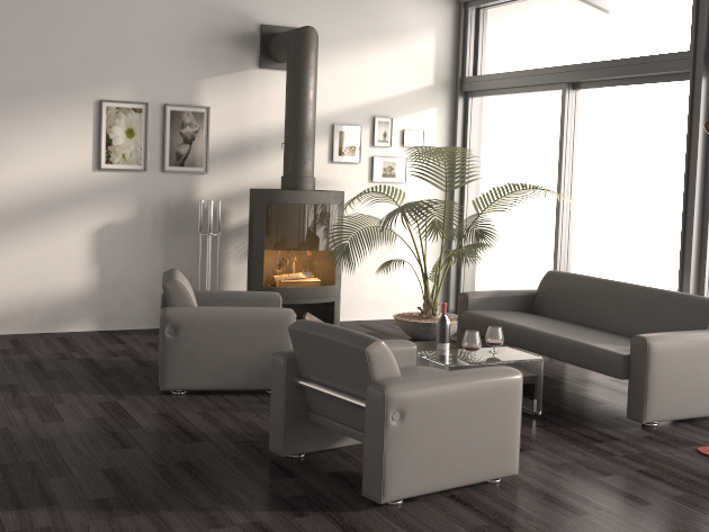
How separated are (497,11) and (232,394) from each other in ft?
17.3

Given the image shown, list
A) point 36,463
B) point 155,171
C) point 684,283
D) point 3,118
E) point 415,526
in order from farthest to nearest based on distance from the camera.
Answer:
point 155,171
point 3,118
point 684,283
point 36,463
point 415,526

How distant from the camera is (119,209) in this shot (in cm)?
839

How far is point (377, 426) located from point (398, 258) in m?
5.40

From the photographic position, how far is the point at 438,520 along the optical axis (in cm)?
419

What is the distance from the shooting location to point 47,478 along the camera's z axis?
4.57 metres

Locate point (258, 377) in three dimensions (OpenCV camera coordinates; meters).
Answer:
(-0.60, 0.70, 6.29)

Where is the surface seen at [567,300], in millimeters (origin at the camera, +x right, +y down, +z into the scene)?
(1578, 257, 7355)

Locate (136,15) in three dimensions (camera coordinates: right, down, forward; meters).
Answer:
(-1.81, -2.09, 8.28)

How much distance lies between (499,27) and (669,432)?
527 cm

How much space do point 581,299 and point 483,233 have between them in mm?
1074

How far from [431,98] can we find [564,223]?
2.03 m

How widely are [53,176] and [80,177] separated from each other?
0.21 metres

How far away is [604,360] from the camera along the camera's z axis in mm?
5972

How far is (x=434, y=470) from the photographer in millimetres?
4415

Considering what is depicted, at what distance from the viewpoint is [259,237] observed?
27.2 feet

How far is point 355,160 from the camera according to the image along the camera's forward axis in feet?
30.4

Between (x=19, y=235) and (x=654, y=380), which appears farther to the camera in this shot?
(x=19, y=235)

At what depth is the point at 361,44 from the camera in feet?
30.1

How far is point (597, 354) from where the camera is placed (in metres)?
6.04

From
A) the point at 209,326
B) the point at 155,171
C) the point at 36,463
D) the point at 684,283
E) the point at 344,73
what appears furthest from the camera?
the point at 344,73

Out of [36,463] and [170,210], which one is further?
[170,210]
